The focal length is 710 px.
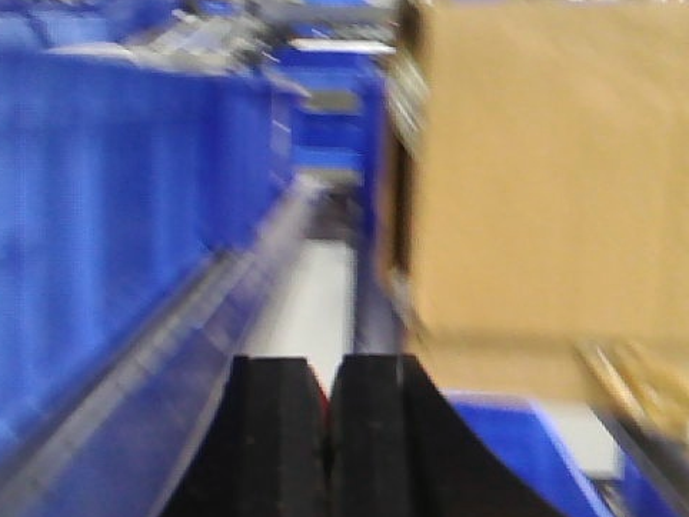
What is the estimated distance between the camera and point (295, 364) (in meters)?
0.11

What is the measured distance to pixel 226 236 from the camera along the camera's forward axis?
64.7cm

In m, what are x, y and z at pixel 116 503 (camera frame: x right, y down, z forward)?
(-0.074, 0.079, 0.231)

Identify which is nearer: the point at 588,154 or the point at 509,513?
the point at 509,513

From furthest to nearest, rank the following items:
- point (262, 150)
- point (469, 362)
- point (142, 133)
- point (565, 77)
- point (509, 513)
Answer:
point (262, 150)
point (142, 133)
point (469, 362)
point (565, 77)
point (509, 513)

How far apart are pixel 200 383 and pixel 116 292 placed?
111mm

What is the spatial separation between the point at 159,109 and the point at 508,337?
0.869 feet

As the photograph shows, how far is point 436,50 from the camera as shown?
0.993 feet

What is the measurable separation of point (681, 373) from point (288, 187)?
2.263 feet

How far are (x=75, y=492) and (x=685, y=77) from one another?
28.1 cm

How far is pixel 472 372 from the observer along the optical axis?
0.34m

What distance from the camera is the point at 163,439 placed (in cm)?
26.9

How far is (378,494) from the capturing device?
8.4 centimetres

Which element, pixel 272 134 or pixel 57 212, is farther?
pixel 272 134

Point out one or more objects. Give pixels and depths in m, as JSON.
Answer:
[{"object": "cardboard box", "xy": [595, 183], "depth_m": 0.305}]

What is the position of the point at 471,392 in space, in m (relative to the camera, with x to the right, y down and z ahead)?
(0.060, 0.064, 0.341)

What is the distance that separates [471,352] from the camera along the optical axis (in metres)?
0.33

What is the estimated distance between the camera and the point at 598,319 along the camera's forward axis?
1.038ft
